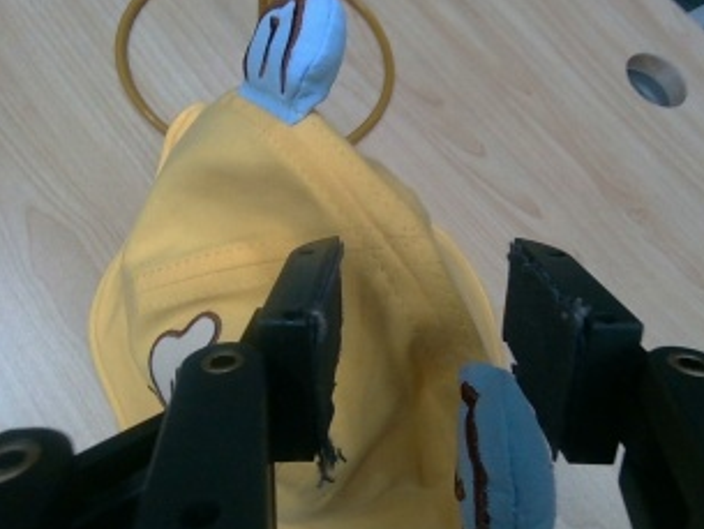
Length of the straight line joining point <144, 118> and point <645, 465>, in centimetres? 28 cm.
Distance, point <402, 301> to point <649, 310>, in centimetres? 24 cm.
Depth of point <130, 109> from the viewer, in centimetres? 27 cm.
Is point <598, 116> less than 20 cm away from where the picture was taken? No.
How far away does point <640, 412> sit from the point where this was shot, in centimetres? 7 cm.
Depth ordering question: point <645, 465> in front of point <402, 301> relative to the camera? Yes.
